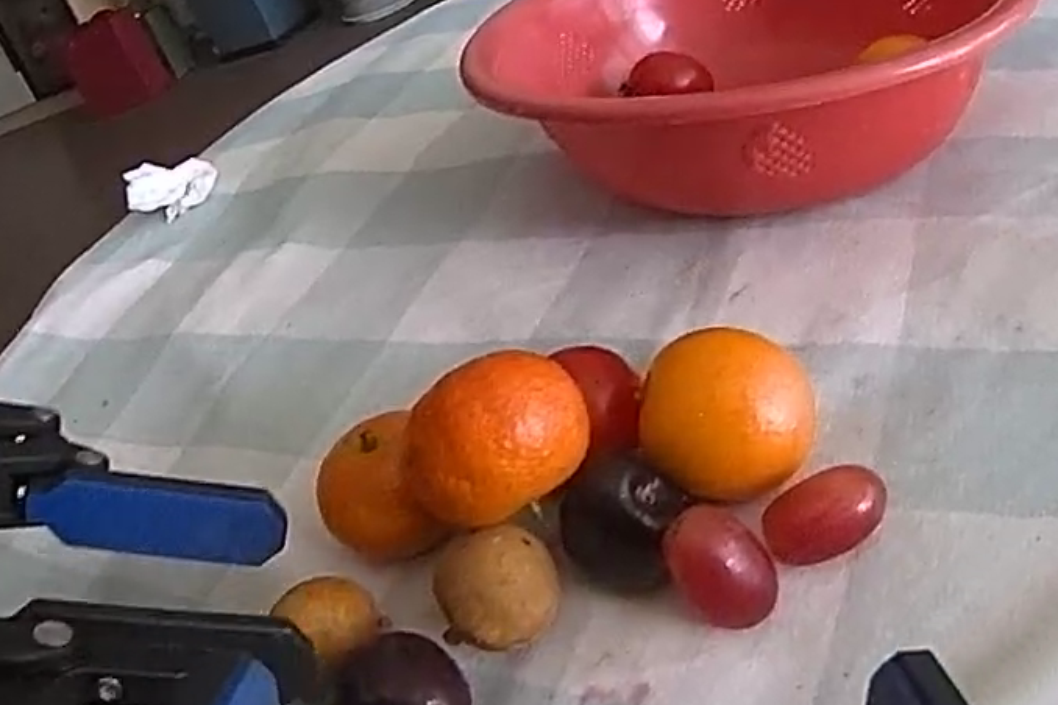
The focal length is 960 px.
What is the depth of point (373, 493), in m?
0.221
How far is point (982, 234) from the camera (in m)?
0.252
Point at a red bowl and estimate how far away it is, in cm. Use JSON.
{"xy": [774, 3], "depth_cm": 36.7}
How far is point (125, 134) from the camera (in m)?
2.487
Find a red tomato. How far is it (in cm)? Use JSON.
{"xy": [679, 66], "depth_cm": 34.0}
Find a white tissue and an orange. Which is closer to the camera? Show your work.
White tissue: pixel (158, 186), depth ≈ 44.1 cm
Orange: pixel (731, 396), depth ≈ 19.9 cm
Depths: 19.9 < 44.1
Answer: orange
